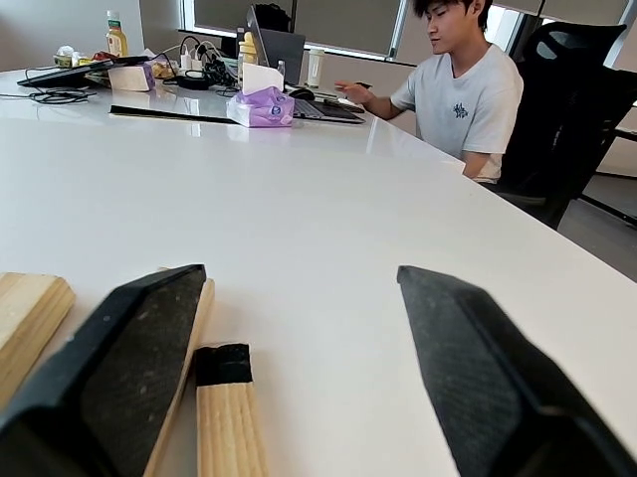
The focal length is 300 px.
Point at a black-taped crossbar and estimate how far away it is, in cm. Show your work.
Position in the image: (226, 422)
Edges: (196, 412), (255, 410)
Size in the image = sqrt((255 - 196)^2 + (412 - 410)^2) = 59 px
Real size: about 2.2 cm
Distance from the camera = focal length * real size / size in the image = 300 * 2.2 / 59 = 11.2 cm
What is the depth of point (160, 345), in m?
0.074
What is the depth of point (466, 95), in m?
0.905
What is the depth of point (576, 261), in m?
0.297
